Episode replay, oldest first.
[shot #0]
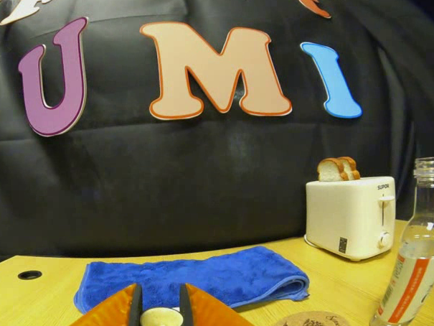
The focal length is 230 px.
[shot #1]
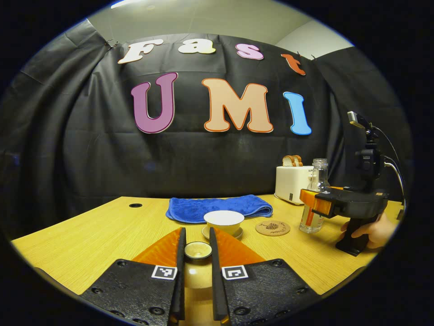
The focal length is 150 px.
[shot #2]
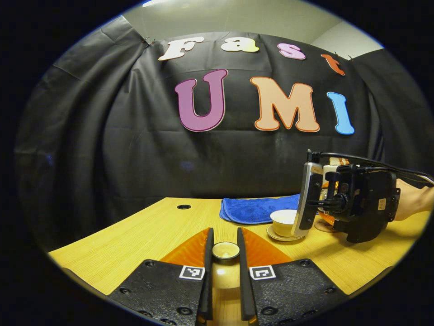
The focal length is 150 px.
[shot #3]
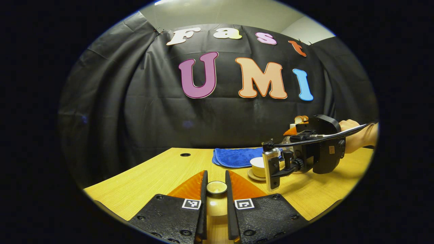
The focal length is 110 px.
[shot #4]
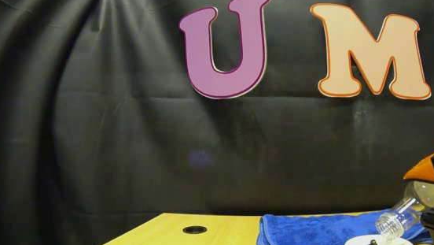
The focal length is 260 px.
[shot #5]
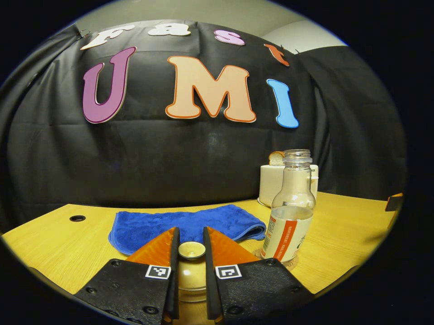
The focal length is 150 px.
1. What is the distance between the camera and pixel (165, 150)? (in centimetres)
around 44.1 cm
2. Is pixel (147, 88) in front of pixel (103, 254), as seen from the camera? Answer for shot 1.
no
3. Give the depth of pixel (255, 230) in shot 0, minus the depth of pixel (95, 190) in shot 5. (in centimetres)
16.4 cm
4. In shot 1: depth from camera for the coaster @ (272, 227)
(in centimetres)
around 31.5 cm
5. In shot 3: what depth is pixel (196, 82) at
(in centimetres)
around 60.1 cm
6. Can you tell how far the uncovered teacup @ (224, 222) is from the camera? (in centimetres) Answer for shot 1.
around 26.4 cm
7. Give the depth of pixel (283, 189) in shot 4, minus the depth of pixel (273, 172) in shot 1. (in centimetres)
-9.0 cm
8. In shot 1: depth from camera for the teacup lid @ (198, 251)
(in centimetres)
around 10.7 cm
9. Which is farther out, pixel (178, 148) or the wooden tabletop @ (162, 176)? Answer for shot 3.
pixel (178, 148)
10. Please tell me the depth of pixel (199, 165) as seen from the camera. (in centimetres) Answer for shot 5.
around 48.4 cm
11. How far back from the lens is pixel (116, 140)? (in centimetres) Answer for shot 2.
around 55.4 cm
